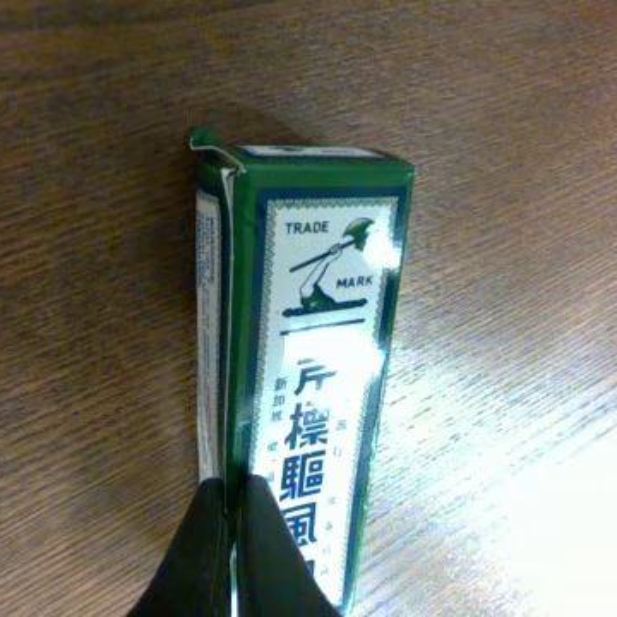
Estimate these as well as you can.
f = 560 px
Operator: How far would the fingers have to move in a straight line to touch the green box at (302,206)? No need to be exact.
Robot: 0.05m
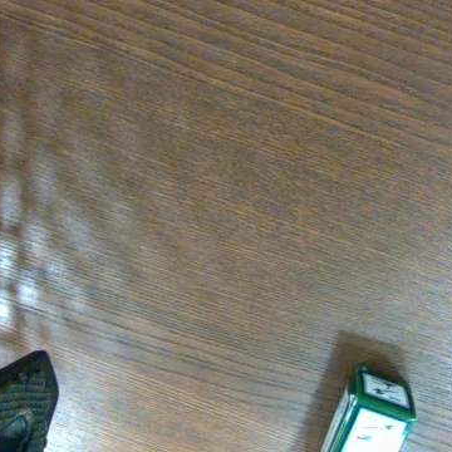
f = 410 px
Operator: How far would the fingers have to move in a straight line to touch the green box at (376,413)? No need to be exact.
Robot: 0.14m
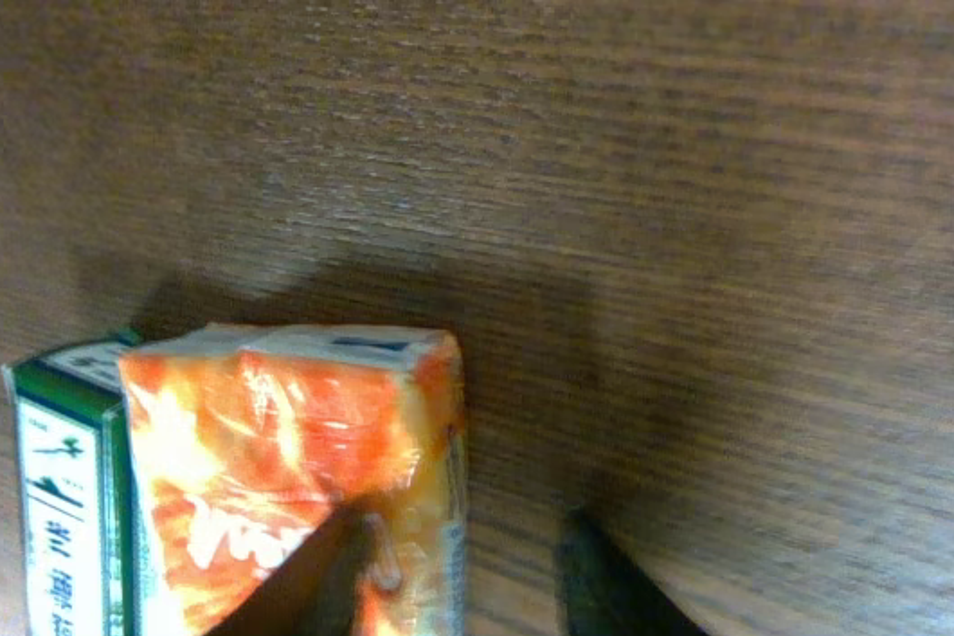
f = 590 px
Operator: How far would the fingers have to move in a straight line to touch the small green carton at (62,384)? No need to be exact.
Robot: 0.08m
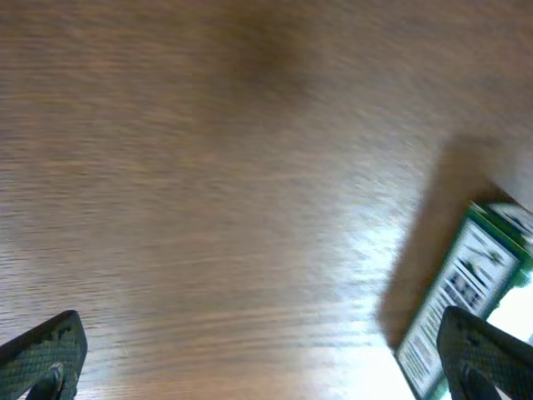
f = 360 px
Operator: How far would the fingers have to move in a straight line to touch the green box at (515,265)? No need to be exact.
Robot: 0.09m
